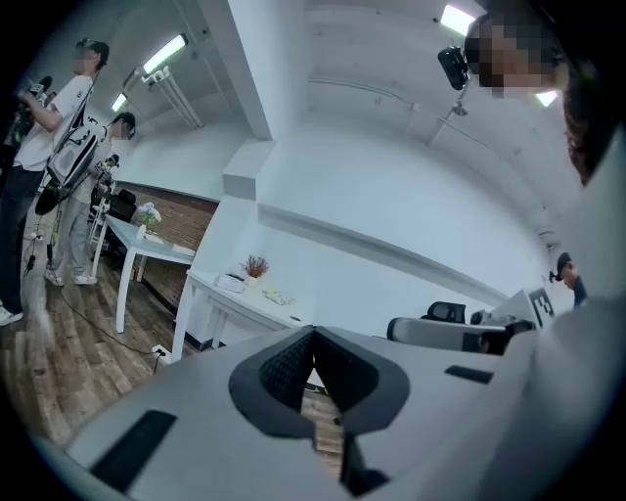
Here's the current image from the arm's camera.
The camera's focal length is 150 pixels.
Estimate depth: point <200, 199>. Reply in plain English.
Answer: 154 centimetres, roughly.
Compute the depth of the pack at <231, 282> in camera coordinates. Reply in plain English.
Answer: That's 76 centimetres.
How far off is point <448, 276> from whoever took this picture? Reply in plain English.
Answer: Around 122 centimetres.
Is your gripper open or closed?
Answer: Closed, or nearly so
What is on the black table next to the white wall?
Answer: The table by the wall is white, not black, and it has a small reddish plant and a few other items on it.
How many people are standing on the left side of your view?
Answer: There are two people standing on the left side.
